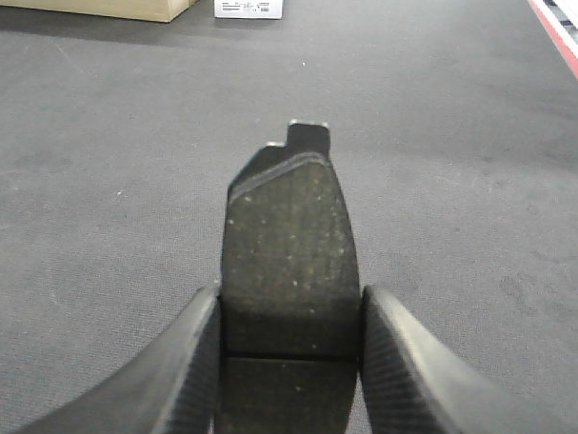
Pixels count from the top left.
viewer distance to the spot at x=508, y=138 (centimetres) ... 62.8
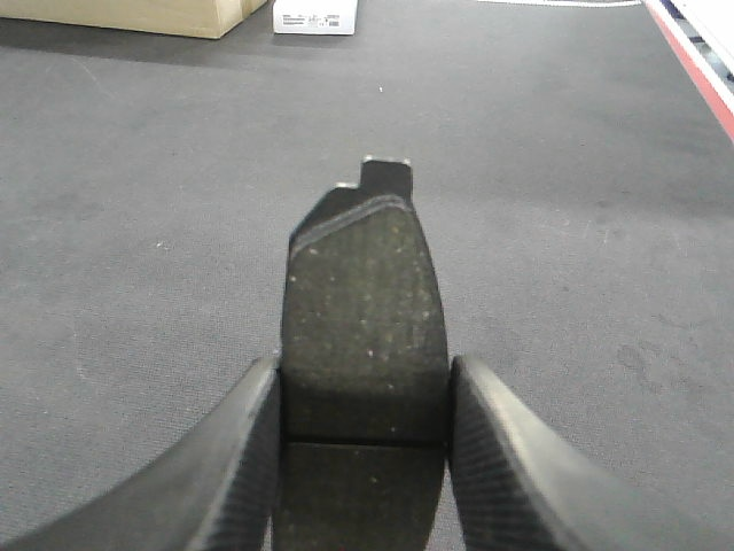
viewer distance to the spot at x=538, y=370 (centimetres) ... 42.4
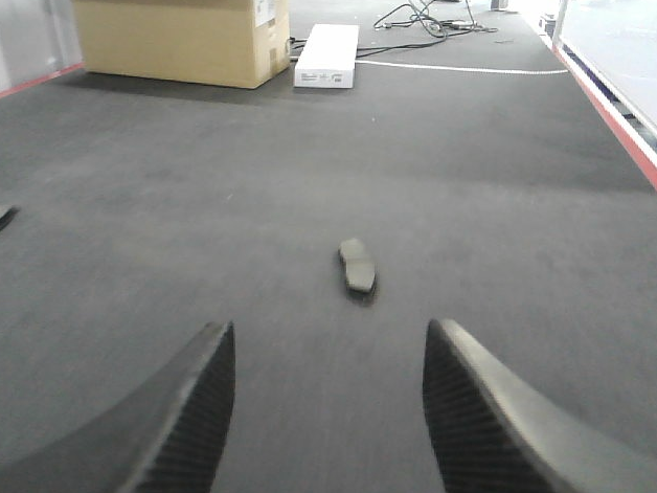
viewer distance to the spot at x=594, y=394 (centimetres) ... 43.6
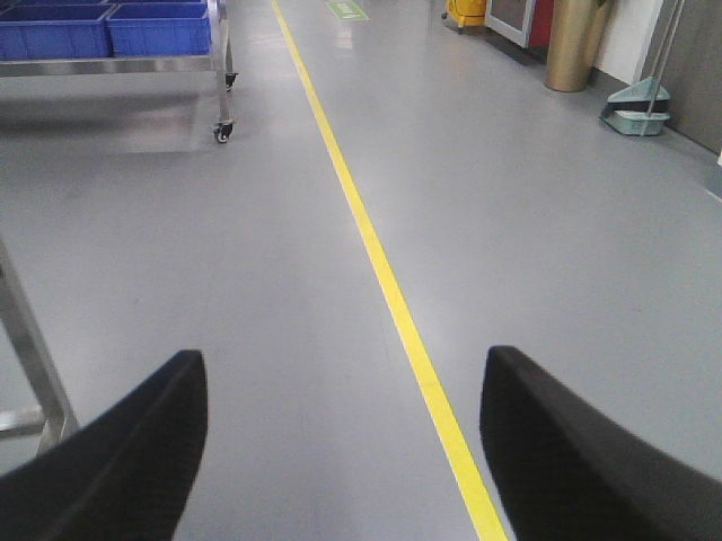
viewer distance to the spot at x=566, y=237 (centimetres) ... 199.5
